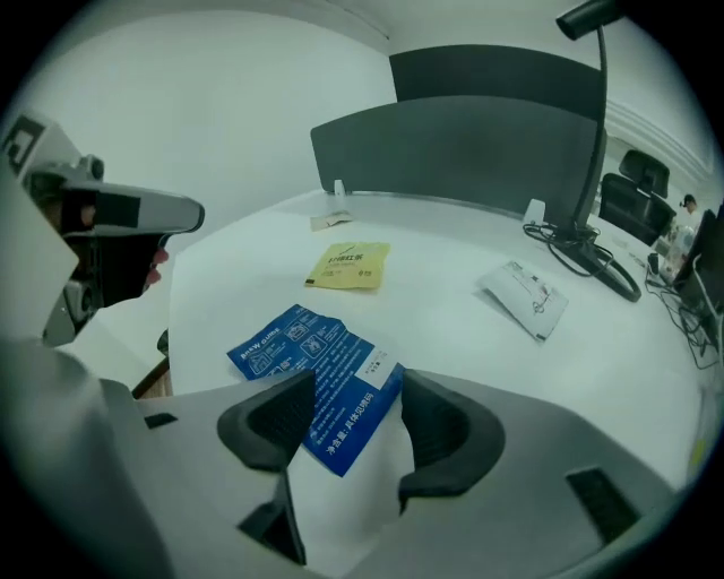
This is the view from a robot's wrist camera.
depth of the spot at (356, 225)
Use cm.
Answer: The depth of the spot at (356, 225) is 32.4 centimetres.
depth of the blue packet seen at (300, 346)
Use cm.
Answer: The depth of the blue packet seen at (300, 346) is 13.2 centimetres.
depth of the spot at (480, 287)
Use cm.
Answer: The depth of the spot at (480, 287) is 16.0 centimetres.
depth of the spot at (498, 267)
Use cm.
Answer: The depth of the spot at (498, 267) is 18.0 centimetres.
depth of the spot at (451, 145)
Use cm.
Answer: The depth of the spot at (451, 145) is 28.8 centimetres.
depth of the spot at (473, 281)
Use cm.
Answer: The depth of the spot at (473, 281) is 16.9 centimetres.
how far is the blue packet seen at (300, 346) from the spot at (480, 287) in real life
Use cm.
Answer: A string stretched from the spot at (480, 287) to the blue packet seen at (300, 346) would measure 18.6 centimetres.
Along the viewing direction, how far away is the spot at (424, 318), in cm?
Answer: Seen from the camera, the spot at (424, 318) lies at a depth of 14.4 centimetres.
